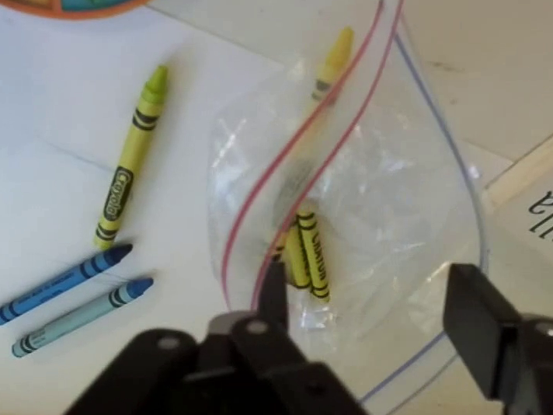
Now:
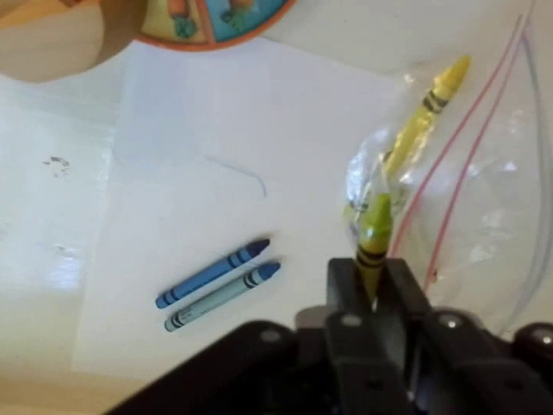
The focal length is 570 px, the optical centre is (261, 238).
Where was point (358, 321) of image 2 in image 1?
on the gripper
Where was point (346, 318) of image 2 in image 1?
on the gripper
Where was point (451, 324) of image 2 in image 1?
on the gripper
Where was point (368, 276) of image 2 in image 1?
moved
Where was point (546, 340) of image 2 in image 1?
on the gripper
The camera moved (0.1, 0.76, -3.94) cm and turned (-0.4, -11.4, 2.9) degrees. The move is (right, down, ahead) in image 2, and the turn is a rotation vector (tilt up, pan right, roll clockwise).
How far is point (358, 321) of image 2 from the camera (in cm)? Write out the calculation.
Same point in image 1: it moves with the camera, so can't triangulate
Depth ≈ 12.7 cm
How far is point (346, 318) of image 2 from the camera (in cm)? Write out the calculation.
Same point in image 1: it moves with the camera, so can't triangulate
Depth ≈ 12.8 cm
